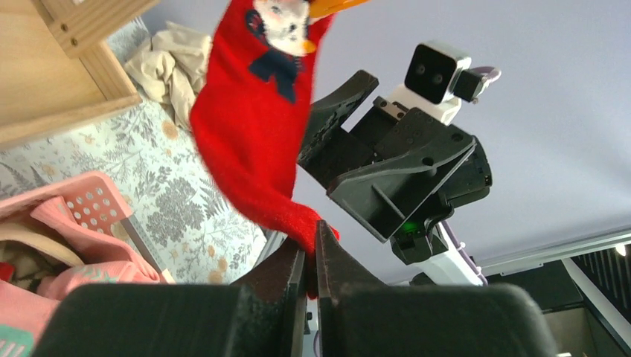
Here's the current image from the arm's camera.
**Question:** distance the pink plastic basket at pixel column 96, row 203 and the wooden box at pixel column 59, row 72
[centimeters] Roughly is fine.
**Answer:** approx. 22 cm

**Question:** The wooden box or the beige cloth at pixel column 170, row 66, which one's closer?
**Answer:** the wooden box

